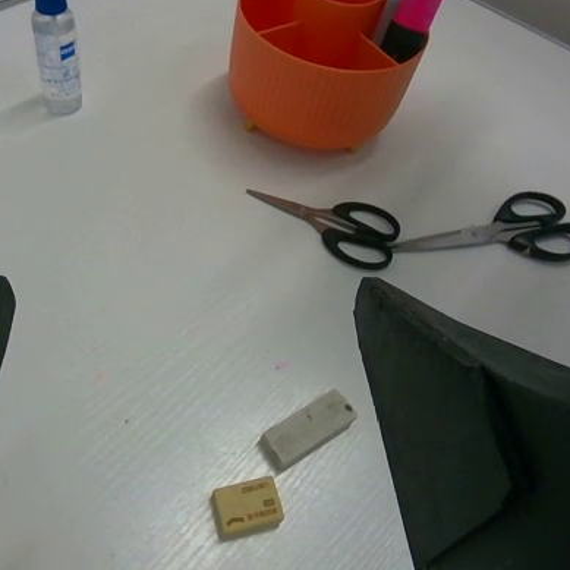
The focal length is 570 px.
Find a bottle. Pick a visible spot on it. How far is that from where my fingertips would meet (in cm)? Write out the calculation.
Where the fingertips would meet: pixel (180, 288), depth ~ 14.9 cm
Bottle: pixel (54, 21), depth ~ 40.9 cm
Ahead = object depth - fingertip depth = 40.9 - 14.9 = 26.0 cm
Right of the fingertips ~ -10.1 cm
Down from the fingertips ~ -16.3 cm
Distance = sqrt(ahead**2 + right**2 + down**2) = sqrt(26.0**2 + (-10.1)**2 + (-16.3)**2) = 32.3 cm
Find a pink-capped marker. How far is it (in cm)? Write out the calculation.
Location: (406, 35)
Opposite edges: (395, 11), (430, 27)
Apparent size = sqrt((430 - 395)**2 + (27 - 11)**2) = 38 px
Physical size ~ 2.7 cm
Distance from the camera = focal length * physical size / apparent size = 570 * 2.7 / 38 = 40.5 cm
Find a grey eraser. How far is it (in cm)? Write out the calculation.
Location: (311, 427)
Opposite edges: (269, 453), (347, 404)
Apparent size = sqrt((347 - 269)**2 + (453 - 404)**2) = 92 px
Physical size ~ 5.4 cm
Distance from the camera = focal length * physical size / apparent size = 570 * 5.4 / 92 = 33.5 cm
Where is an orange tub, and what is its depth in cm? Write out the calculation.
Location: (311, 82)
Opposite edges: (233, 42), (415, 68)
Apparent size = sqrt((415 - 233)**2 + (68 - 42)**2) = 184 px
Physical size ~ 13.3 cm
Distance from the camera = focal length * physical size / apparent size = 570 * 13.3 / 184 = 41.2 cm
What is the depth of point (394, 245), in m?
0.416
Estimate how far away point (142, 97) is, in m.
0.496
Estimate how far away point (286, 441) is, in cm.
31.2
